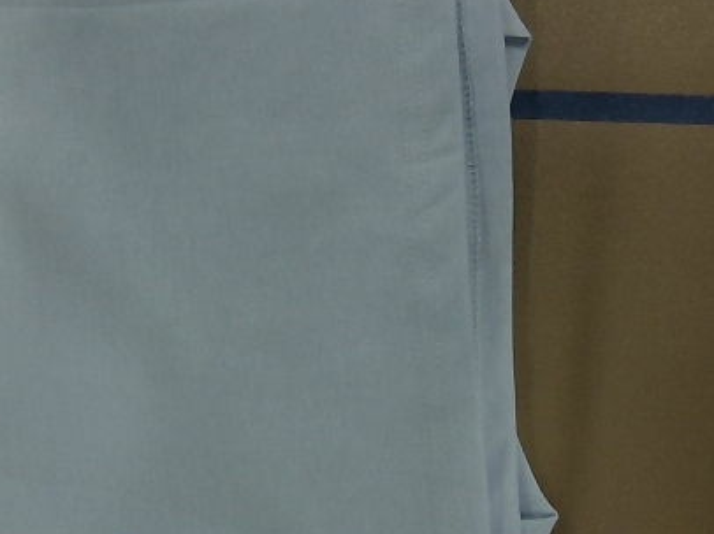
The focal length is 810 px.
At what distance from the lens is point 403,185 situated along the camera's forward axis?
275 millimetres

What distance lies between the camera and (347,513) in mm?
272

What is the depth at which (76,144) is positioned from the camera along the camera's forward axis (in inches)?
11.27

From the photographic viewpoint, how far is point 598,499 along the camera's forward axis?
0.266 meters

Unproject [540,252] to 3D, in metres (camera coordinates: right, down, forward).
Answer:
(0.062, -0.005, 0.272)

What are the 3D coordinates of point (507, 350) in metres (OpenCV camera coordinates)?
(0.050, 0.028, 0.270)

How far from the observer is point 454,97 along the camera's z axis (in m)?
0.273

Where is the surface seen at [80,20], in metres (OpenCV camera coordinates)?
(-0.097, -0.086, 0.288)

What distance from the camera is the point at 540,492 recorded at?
0.269 meters

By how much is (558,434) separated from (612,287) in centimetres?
5.2

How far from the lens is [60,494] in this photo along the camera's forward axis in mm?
281

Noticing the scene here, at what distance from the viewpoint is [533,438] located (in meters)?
0.270

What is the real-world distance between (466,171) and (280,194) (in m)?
0.063

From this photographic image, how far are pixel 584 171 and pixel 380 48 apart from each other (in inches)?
3.15

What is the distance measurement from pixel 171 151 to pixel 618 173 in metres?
0.151

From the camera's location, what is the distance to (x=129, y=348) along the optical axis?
281 millimetres

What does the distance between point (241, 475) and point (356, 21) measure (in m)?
0.159

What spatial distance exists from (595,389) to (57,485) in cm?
18.7
